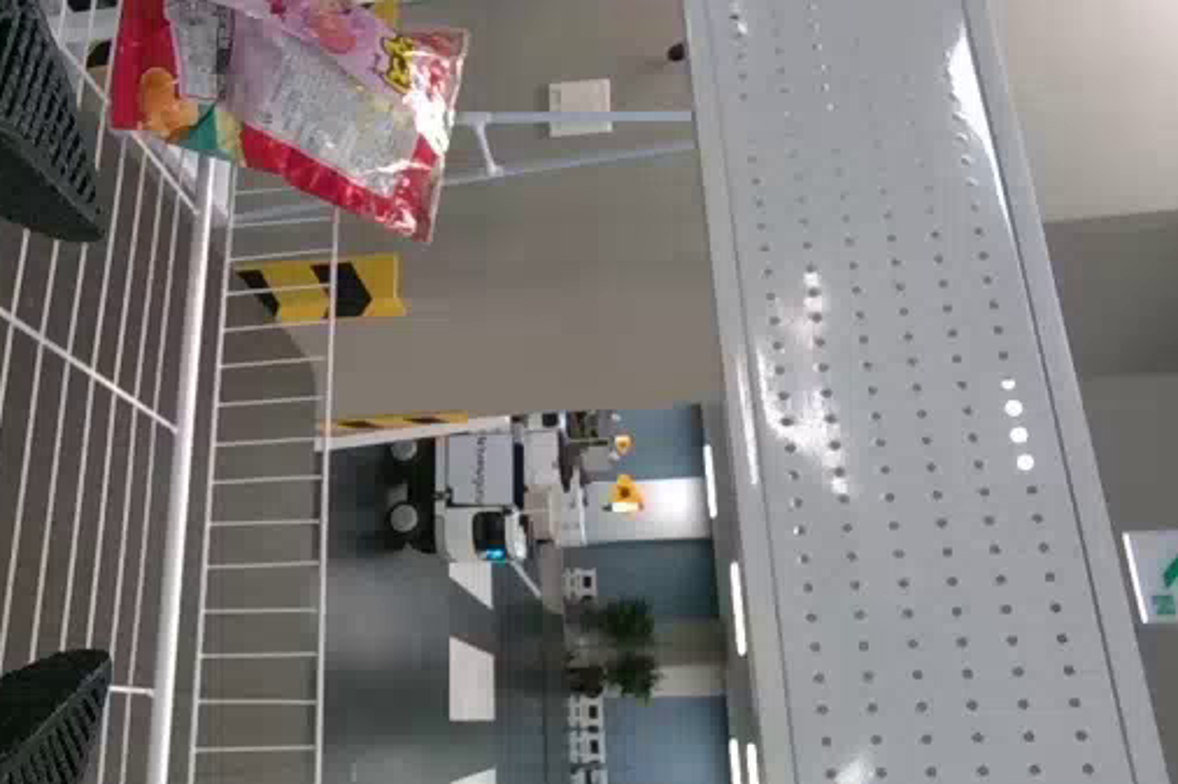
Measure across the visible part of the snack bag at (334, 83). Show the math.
True size ~ 21.5 cm
Edge pixels: (124, 5), (451, 127)
Apparent size = sqrt((451 - 124)**2 + (127 - 5)**2) = 349 px
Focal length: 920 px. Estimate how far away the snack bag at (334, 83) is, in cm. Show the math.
Depth = focal length * true size / apparent size = 920 * 21.5 / 349 = 56.7 cm
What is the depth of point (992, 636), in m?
0.482
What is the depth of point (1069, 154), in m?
1.571
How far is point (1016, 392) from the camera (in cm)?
51.8
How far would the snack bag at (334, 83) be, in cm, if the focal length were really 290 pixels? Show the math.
Depth = focal length * true size / apparent size = 290 * 21.5 / 349 = 17.9 cm
